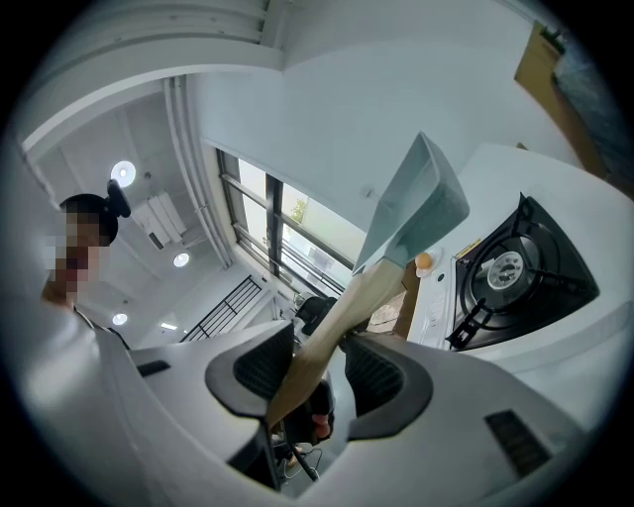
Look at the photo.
range to pixel (197, 234):
439 centimetres
range to pixel (294, 112):
108 centimetres
range to pixel (356, 143):
102 centimetres
range to pixel (229, 199):
372 centimetres
range to pixel (231, 184):
299 centimetres
range to pixel (287, 225):
271 centimetres
pixel (338, 266) z-depth:
271 centimetres
